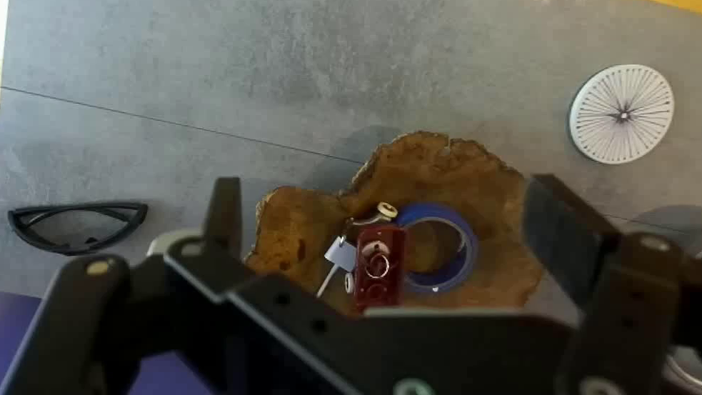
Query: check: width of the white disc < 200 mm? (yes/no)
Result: yes
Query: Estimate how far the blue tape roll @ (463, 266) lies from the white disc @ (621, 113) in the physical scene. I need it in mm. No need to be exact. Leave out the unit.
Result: 221
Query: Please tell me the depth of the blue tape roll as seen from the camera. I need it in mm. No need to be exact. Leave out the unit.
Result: 527
